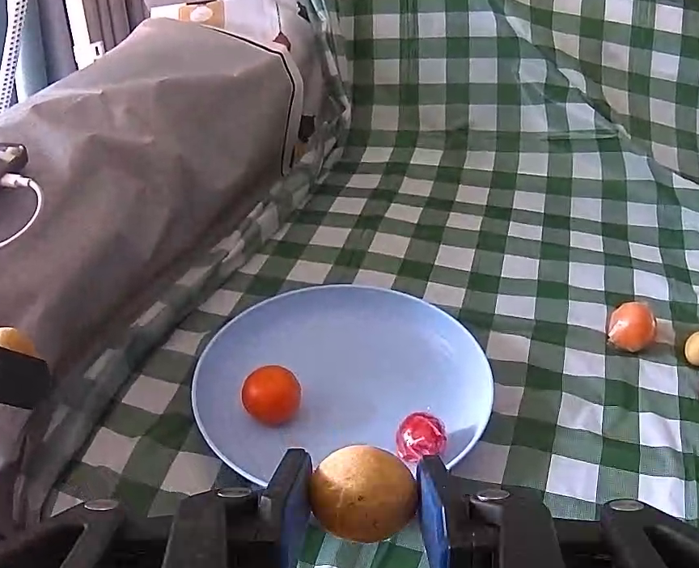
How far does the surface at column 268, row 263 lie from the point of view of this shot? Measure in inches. 21.7in
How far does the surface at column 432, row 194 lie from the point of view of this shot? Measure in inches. 25.2in
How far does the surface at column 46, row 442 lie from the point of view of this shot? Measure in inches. 13.9in
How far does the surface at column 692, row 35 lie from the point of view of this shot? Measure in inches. 22.7in
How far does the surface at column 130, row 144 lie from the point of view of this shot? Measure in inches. 17.9in
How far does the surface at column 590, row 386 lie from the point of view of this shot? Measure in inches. 16.3in
